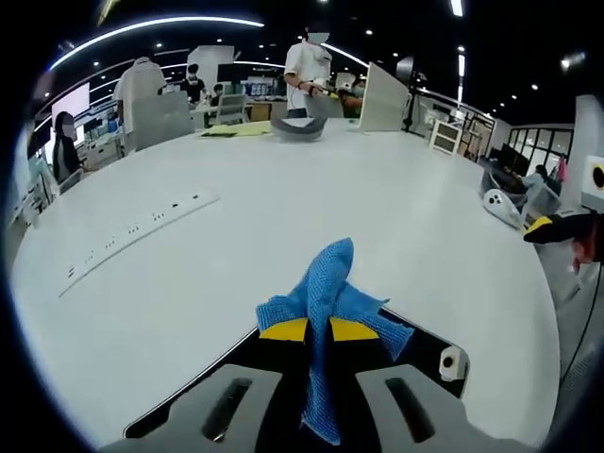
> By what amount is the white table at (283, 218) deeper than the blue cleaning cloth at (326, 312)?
11.6 centimeters.
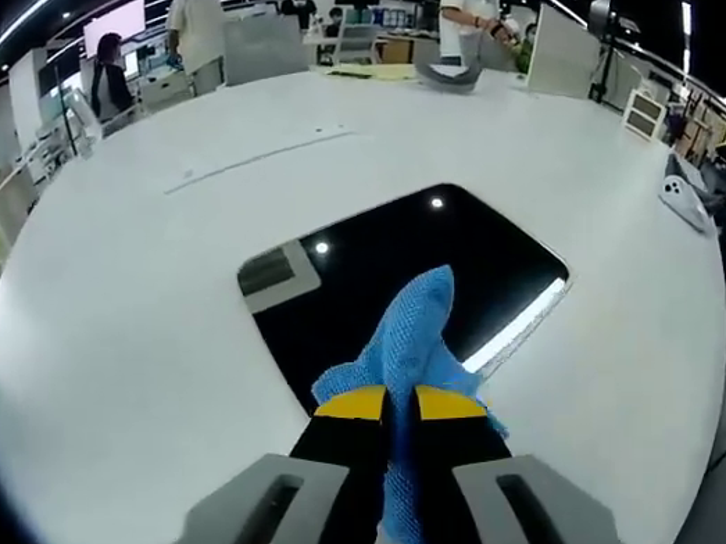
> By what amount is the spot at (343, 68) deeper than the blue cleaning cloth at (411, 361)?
61.1 centimeters.
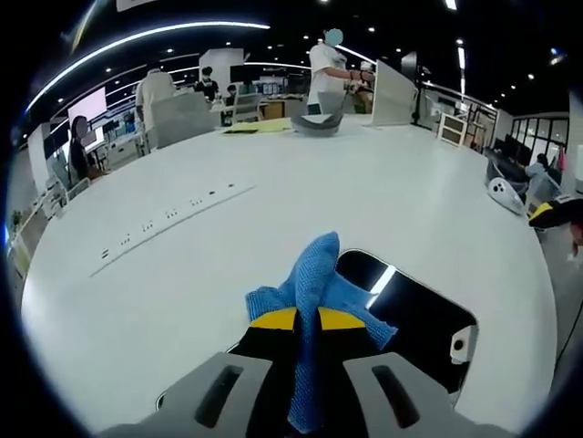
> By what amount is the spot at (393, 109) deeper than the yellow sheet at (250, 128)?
24.8 centimeters.
